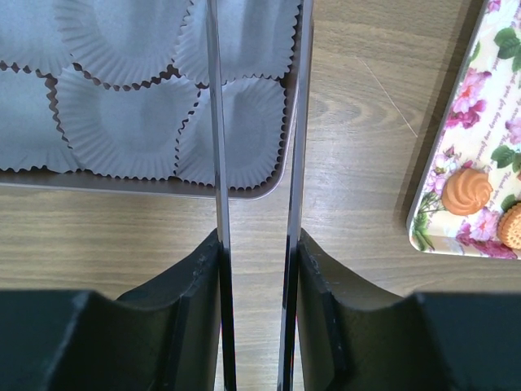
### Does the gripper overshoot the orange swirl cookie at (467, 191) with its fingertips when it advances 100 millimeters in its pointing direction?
Yes.

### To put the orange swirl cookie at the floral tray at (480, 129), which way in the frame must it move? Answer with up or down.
Up.

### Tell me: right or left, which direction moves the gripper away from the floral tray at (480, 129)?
Left.

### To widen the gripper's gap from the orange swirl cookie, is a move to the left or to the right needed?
Left.

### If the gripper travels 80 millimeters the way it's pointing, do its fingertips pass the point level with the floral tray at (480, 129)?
No.

